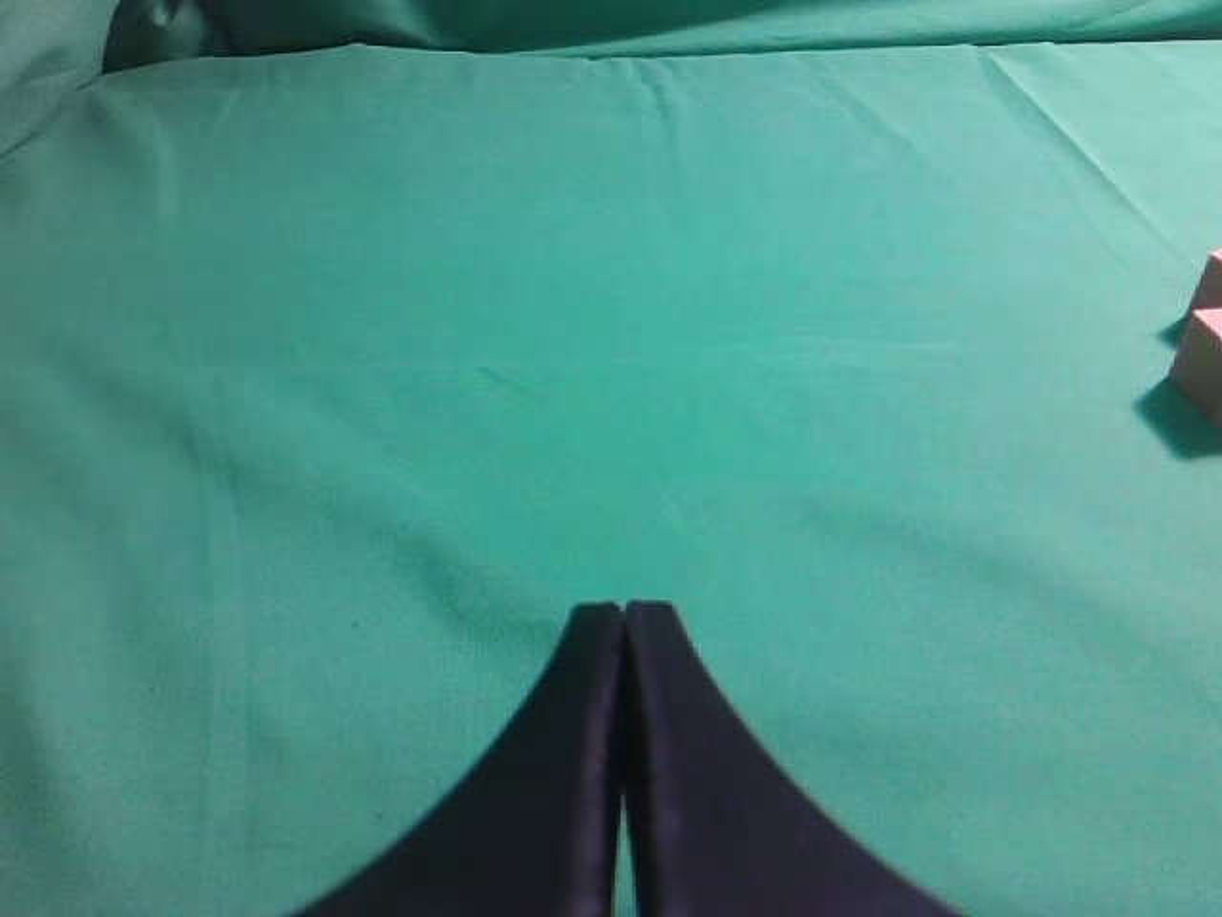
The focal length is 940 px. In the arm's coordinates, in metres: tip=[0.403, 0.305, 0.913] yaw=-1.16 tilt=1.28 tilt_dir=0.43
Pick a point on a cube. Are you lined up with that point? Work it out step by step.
Cube: at (1203, 354)
Going straight down, the gripper lands: below the image
Offset right in the image: about 0.207 m
Offset up in the image: about 0.214 m
Image right, in the arm's axes = (cos(yaw), sin(yaw)) = (cos(-1.16), sin(-1.16)) = (0.399, -0.917)
Image up, in the arm's axes = (-sin(yaw), cos(yaw)) = (0.917, 0.399)
Move = offset right * image right + offset up * image up = 0.207 * (0.399, -0.917) + 0.214 * (0.917, 0.399) = (0.279, -0.104) m
Target = tip + move = (0.403, 0.305) + (0.279, -0.104) = (0.682, 0.201) m
Length of the move = sqrt(0.279^2 + (-0.104)^2) = 0.298 m
Lined up (within 0.02 m)? 0.298 >= 0.02, so no
